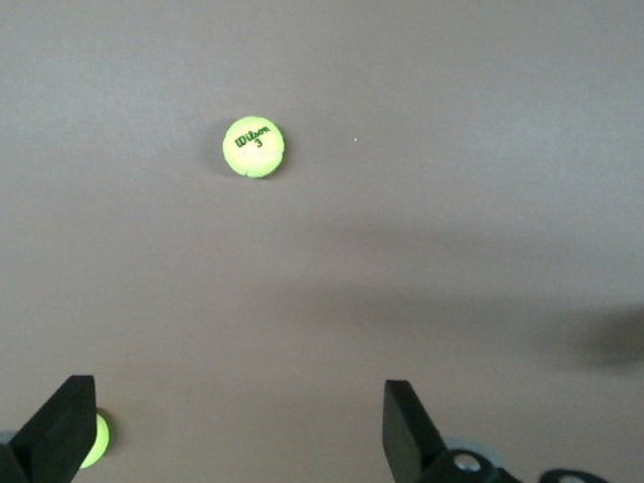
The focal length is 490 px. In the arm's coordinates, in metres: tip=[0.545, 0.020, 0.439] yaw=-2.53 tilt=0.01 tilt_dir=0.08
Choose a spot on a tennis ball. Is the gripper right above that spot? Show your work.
Tennis ball: pixel (255, 141)
Spot straight below the gripper: (265, 242)
Offset right in the image ≈ -0.008 m
Offset up in the image ≈ 0.118 m
Image right, in the arm's axes = (cos(yaw), sin(yaw)) = (cos(-2.53), sin(-2.53)) = (-0.819, -0.574)
Image up, in the arm's axes = (-sin(yaw), cos(yaw)) = (0.574, -0.819)
Move = offset right · image right + offset up · image up = -0.008 · (-0.819, -0.574) + 0.118 · (0.574, -0.819) = (0.074, -0.092) m
Target = tip + move = (0.545, 0.020) + (0.074, -0.092) = (0.619, -0.072) m
Distance to move = √(0.074² + (-0.092)²) = 0.118 m
Lined up (within 0.02 m)? 0.118 ≥ 0.02, so no
